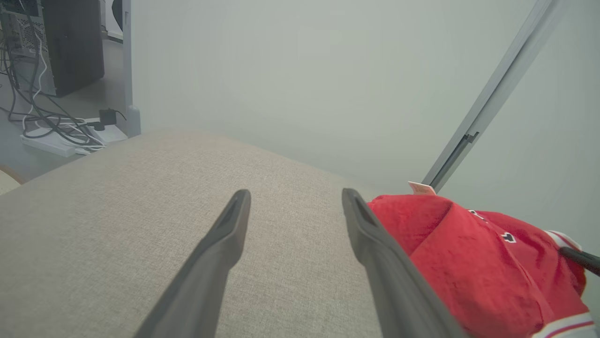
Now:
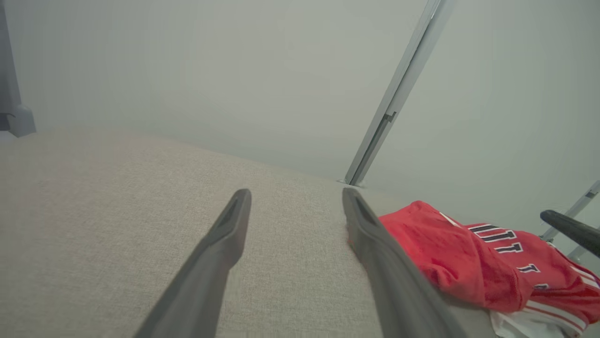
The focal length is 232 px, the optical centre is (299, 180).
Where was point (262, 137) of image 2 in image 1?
[334, 147]
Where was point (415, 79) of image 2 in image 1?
[506, 96]
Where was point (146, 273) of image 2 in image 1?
[260, 264]
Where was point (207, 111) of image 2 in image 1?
[286, 120]
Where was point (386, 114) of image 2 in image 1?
[467, 134]
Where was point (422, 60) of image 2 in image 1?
[516, 77]
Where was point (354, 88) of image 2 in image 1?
[435, 104]
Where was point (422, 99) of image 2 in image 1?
[512, 118]
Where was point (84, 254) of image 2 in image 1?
hidden
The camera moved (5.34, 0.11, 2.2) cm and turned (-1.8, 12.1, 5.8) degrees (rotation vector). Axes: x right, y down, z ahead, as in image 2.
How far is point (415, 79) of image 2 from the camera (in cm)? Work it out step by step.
Match in image 1: (506, 96)
Lens distortion: too large to triangulate
Depth by eye ≈ 65.7 cm
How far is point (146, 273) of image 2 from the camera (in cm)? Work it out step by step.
Match in image 1: (260, 264)
Lens distortion: small
With the camera's turn undone = (260, 264) rotated by (1.8, -12.1, -5.8) degrees = (217, 266)
Disparity in x = 217 - 146 = 71 px
Pixels from centre = 217 - 299 = -82 px
Depth = (focal length × move right - pixels from centre × move ahead) / disparity = (232 × 5.34 - (-82) × 2.2) / 71 = (1238.88 - (-180.4)) / 71 = 1419.28 / 71 = 20.0 cm
